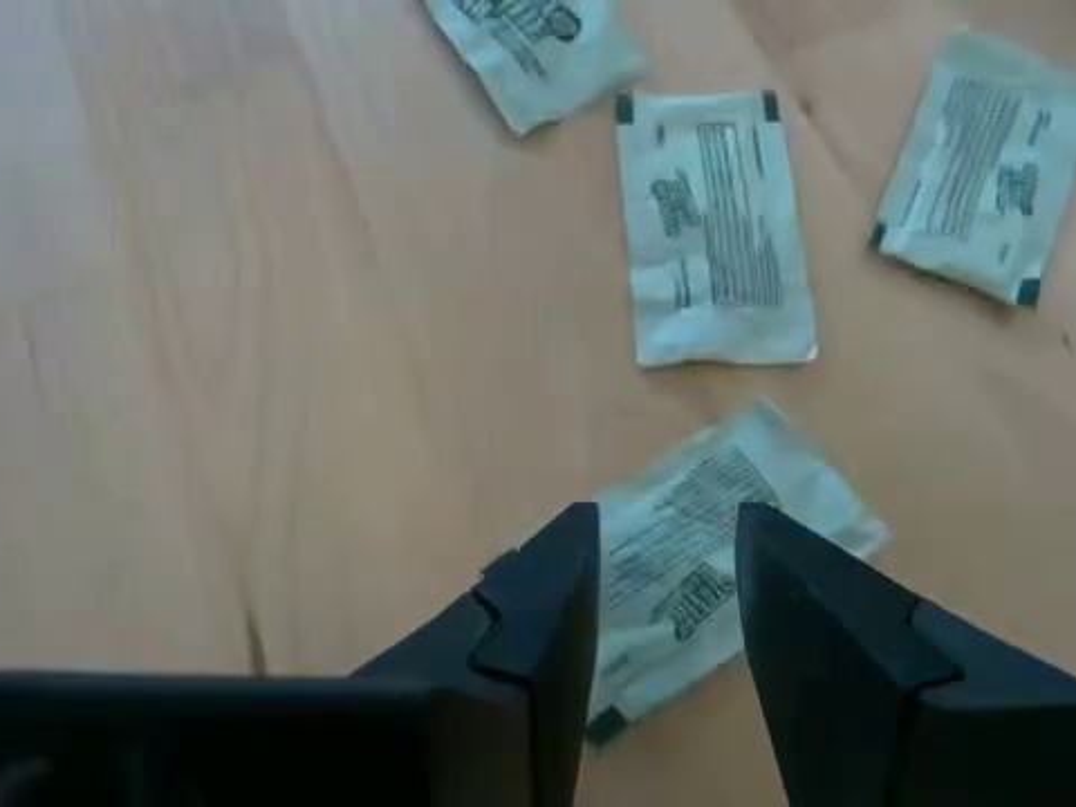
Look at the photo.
For the green packet seen at (985, 175), the width is 1.4 inches.
From the viewpoint of this photo, the green packet seen at (985, 175) is 6.0 inches away.
